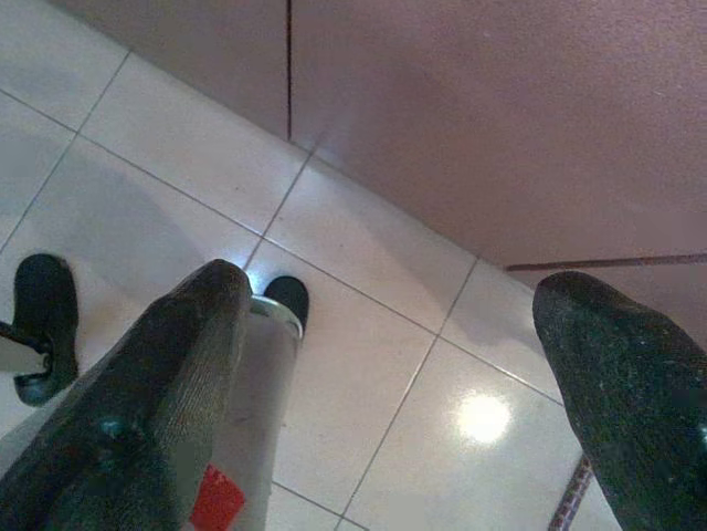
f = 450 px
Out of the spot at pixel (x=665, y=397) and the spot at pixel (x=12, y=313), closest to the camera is the spot at pixel (x=665, y=397).
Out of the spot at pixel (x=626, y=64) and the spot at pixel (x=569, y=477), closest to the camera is the spot at pixel (x=626, y=64).
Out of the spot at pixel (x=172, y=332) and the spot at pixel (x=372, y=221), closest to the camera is the spot at pixel (x=172, y=332).
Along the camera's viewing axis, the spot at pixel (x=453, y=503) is 0.678 m out.
